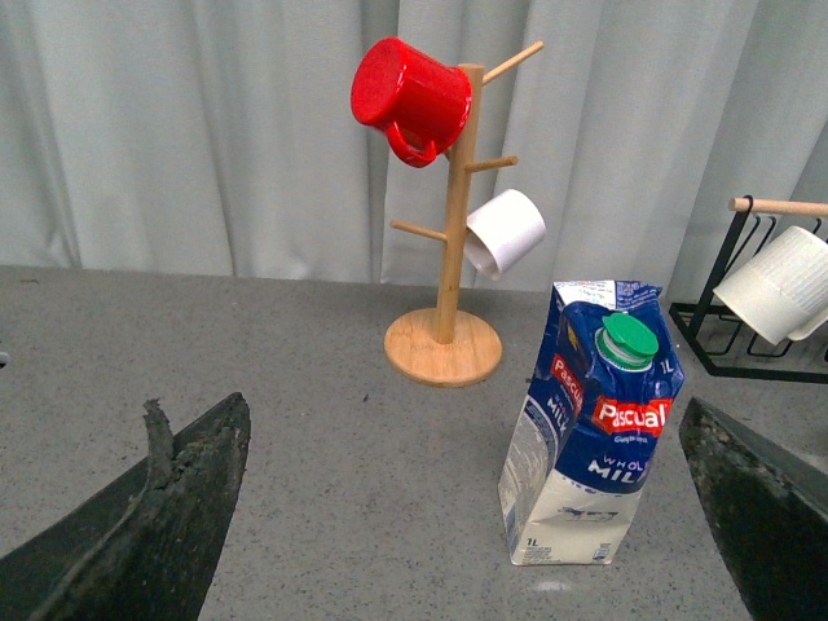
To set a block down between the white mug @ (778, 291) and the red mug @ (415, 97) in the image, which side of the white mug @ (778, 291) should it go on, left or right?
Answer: left
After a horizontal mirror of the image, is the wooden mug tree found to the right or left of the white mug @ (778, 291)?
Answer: right
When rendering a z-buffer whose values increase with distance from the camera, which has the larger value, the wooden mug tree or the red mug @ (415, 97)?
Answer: the wooden mug tree
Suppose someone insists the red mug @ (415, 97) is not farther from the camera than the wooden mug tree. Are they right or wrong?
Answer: right
